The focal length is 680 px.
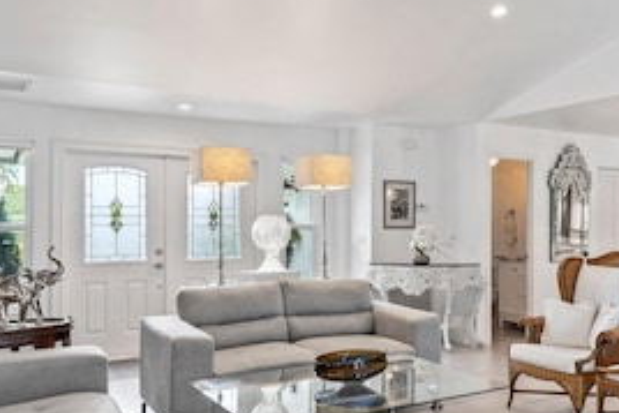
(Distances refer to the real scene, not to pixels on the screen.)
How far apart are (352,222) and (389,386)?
13.4ft

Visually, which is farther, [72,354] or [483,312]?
[483,312]

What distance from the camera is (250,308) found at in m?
5.21

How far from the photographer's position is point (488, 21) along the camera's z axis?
510 centimetres

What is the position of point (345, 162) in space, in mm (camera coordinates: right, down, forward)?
(361, -389, 6264)

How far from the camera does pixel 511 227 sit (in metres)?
8.65

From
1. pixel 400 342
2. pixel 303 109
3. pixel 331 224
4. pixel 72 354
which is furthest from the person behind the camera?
pixel 331 224

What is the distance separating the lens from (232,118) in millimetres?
7431

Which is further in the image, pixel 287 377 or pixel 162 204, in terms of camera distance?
pixel 162 204

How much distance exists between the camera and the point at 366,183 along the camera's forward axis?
749 centimetres

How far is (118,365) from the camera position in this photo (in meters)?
6.82

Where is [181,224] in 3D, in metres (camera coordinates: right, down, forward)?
(-1.23, 0.20, 7.42)

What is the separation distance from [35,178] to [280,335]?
121 inches

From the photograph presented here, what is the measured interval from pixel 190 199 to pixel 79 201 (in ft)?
3.29

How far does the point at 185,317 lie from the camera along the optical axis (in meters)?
5.05

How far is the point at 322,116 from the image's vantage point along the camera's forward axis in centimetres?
714

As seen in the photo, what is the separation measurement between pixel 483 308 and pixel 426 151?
74.9 inches

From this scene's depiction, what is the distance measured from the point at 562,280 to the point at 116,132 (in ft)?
14.9

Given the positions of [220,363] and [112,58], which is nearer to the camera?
[220,363]

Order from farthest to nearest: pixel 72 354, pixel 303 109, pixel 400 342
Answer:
1. pixel 303 109
2. pixel 400 342
3. pixel 72 354

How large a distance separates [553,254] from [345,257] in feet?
7.89

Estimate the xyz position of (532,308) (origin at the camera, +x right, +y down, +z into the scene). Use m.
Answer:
(2.62, 1.20, 7.63)

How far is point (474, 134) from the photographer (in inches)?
282
